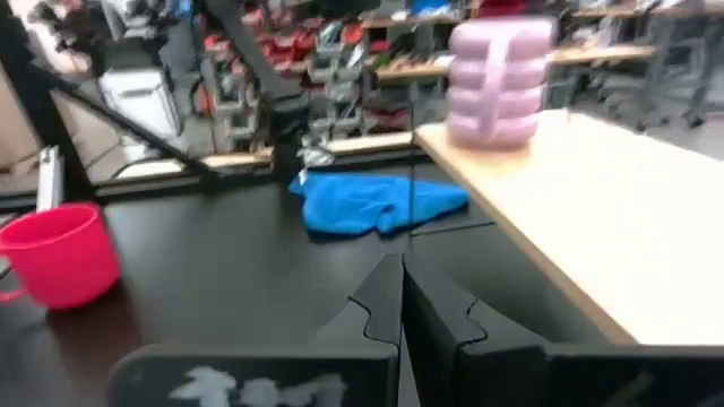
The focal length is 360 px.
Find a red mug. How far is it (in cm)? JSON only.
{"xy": [57, 247], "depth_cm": 35.8}
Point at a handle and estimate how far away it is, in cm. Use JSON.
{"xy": [491, 89], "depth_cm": 30.7}
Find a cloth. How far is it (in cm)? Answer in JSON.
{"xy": [355, 202], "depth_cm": 53.3}
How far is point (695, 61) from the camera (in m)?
3.154
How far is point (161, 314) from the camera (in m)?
0.381
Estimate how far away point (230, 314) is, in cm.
37.5
